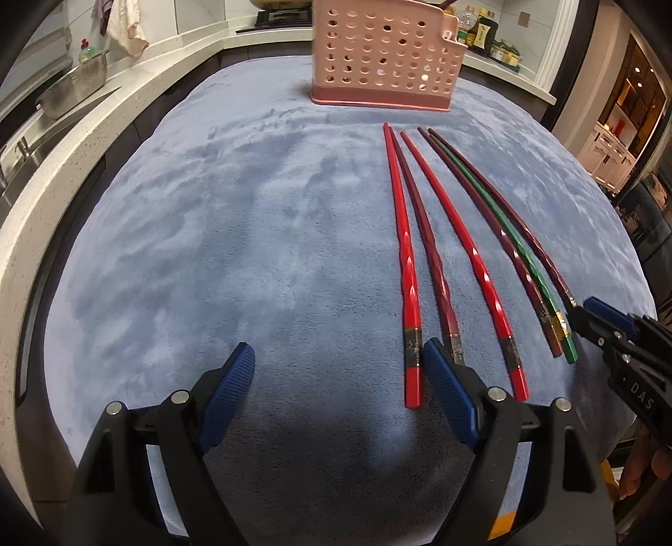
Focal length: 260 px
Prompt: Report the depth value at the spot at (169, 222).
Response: 146 mm

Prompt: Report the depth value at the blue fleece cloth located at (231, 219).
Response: 151 mm

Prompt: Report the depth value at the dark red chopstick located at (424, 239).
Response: 154 mm

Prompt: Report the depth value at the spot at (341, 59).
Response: 209 mm

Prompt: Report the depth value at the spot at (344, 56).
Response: 205 mm

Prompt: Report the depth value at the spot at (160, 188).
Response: 162 mm

